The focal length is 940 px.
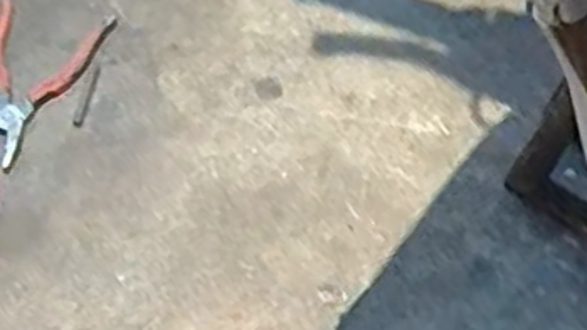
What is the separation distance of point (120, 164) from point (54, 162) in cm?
6.1

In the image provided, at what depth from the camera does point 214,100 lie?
3.040ft

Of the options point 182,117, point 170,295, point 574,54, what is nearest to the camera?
point 574,54

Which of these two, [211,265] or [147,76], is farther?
[147,76]

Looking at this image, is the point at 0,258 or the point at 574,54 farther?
the point at 0,258

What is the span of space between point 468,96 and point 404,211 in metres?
0.149

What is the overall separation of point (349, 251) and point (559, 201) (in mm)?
203

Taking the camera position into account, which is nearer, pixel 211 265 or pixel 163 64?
pixel 211 265

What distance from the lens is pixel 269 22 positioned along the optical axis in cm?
97.1

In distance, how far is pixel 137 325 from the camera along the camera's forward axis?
806mm

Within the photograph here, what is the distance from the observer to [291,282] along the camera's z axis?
33.06 inches

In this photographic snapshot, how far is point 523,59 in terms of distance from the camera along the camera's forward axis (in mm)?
988

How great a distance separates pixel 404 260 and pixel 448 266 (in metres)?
0.040

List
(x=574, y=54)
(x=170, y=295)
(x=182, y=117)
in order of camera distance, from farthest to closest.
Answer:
(x=182, y=117) → (x=170, y=295) → (x=574, y=54)

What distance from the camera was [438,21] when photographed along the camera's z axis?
0.974 meters

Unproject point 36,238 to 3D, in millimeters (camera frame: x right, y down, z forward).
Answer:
(-230, 66, 838)

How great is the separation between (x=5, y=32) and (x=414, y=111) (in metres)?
0.408

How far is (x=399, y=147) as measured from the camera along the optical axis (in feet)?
2.989

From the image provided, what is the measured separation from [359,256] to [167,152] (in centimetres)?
20.8

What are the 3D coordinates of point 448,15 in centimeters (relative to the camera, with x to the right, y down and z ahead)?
(15.9, -15.2, 97.3)

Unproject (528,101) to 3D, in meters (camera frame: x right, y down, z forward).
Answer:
(0.244, -0.065, 0.980)

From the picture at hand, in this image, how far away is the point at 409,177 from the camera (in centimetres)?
89.7

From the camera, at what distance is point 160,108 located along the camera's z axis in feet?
3.005
